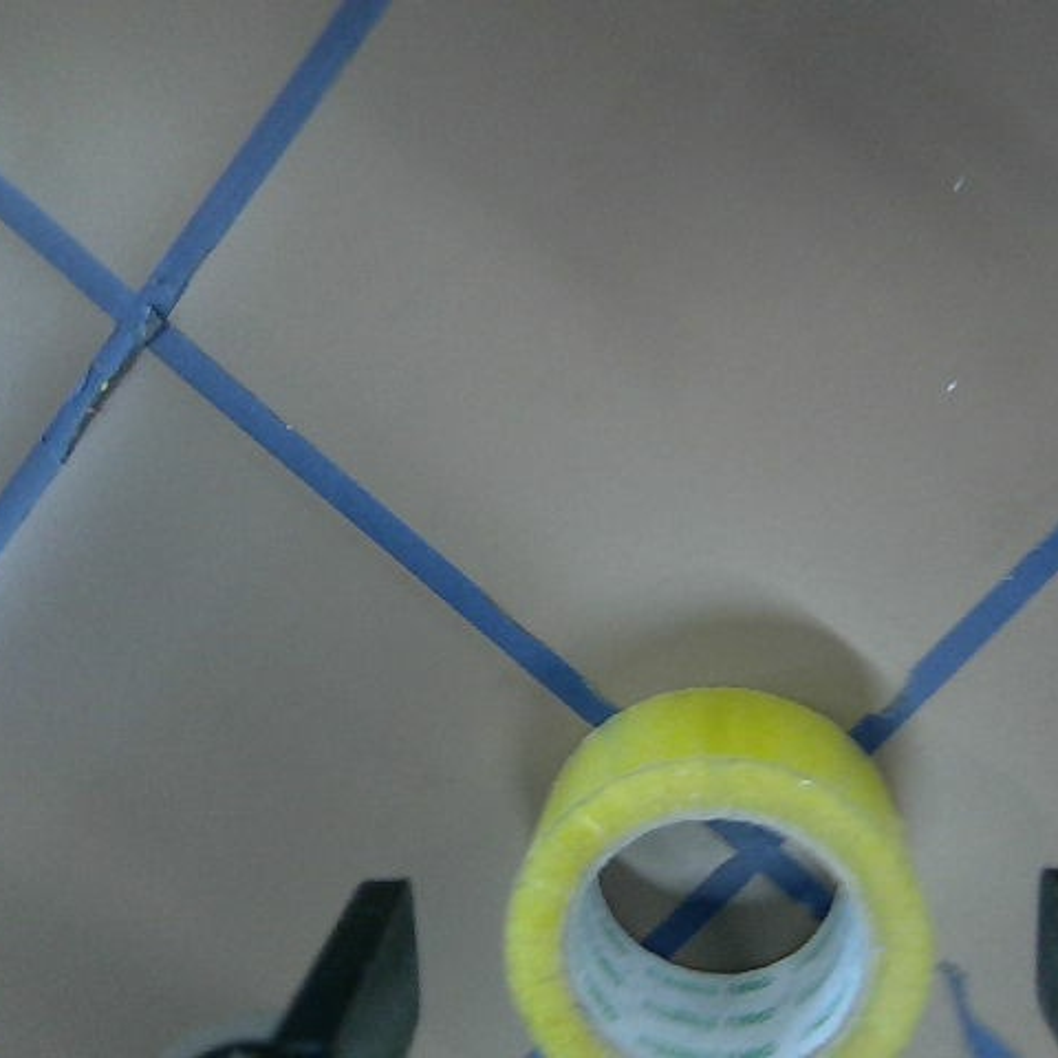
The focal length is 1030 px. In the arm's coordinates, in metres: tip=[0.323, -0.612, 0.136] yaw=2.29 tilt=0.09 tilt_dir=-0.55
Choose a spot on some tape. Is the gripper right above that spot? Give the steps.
Tape: pixel (706, 754)
Where the gripper would land: (728, 656)
Offset right in the image ~ -0.005 m
Offset up in the image ~ -0.014 m
Image right, in the arm's axes = (cos(yaw), sin(yaw)) = (cos(2.29), sin(2.29)) = (-0.659, 0.752)
Image up, in the arm's axes = (-sin(yaw), cos(yaw)) = (-0.752, -0.659)
Move = offset right * image right + offset up * image up = -0.005 * (-0.659, 0.752) + (-0.014) * (-0.752, -0.659) = (0.014, 0.005) m
Target = tip + move = (0.323, -0.612) + (0.014, 0.005) = (0.337, -0.607) m
Length of the move = sqrt(0.014**2 + 0.005**2) = 0.015 m
Lined up (within 0.02 m)? 0.015 < 0.02, so yes
